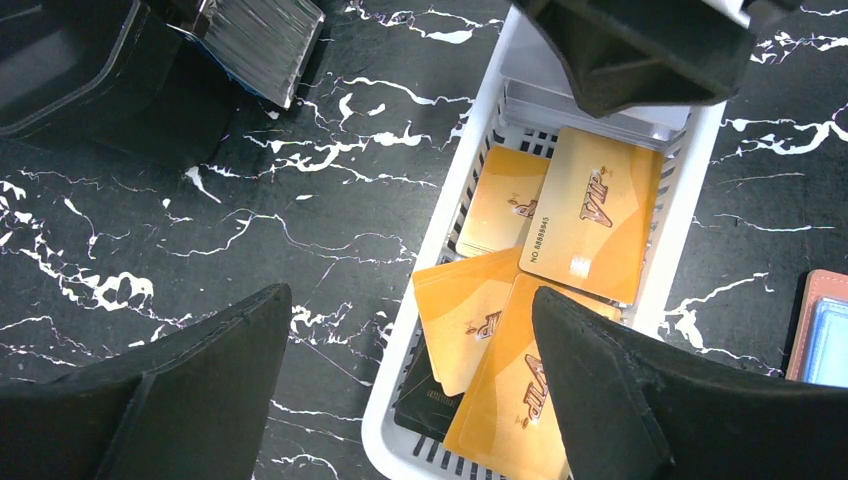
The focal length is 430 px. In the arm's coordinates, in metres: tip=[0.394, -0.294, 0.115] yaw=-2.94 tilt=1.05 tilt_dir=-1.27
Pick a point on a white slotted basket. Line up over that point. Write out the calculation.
White slotted basket: pixel (407, 455)
Where the gripper would land: (428, 300)
Offset right in the picture ≈ -0.013 m
Offset up in the picture ≈ -0.073 m
Picture right, in the arm's axes = (cos(yaw), sin(yaw)) = (cos(-2.94), sin(-2.94)) = (-0.980, -0.200)
Picture up, in the arm's axes = (-sin(yaw), cos(yaw)) = (0.200, -0.980)
Move = offset right × picture right + offset up × picture up = -0.013 × (-0.980, -0.200) + (-0.073) × (0.200, -0.980) = (-0.002, 0.074) m
Goal = tip + move = (0.394, -0.294) + (-0.002, 0.074) = (0.392, -0.220) m
Distance to move = √((-0.002)² + 0.074²) = 0.074 m
Lined up before moving (within 0.02 m)? 0.074 ≥ 0.02, so no
